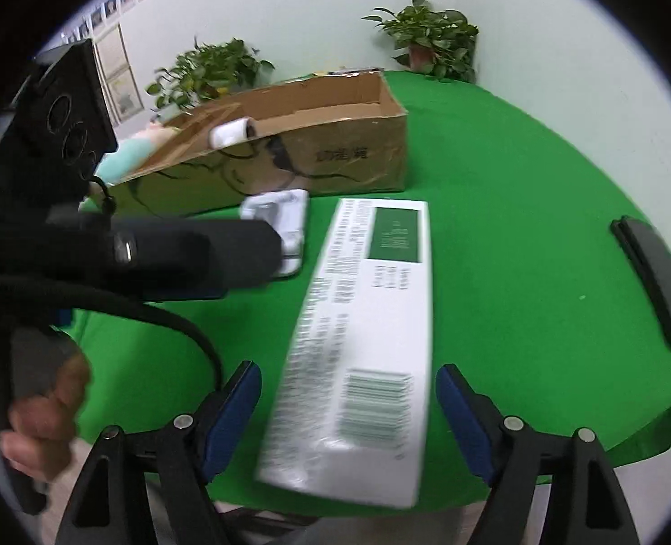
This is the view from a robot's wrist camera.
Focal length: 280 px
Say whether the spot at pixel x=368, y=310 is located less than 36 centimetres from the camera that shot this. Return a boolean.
true
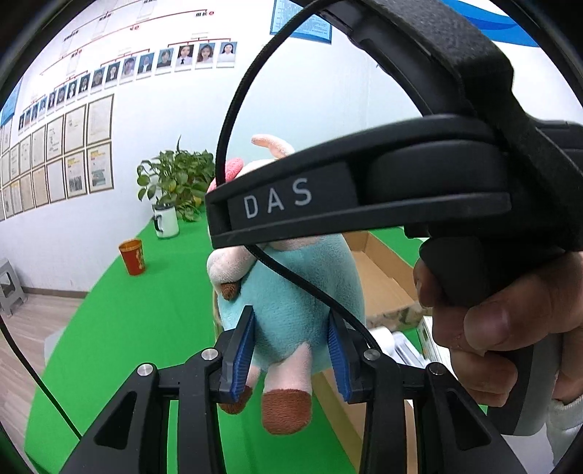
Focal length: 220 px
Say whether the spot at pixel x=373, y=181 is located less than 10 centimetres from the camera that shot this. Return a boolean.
true
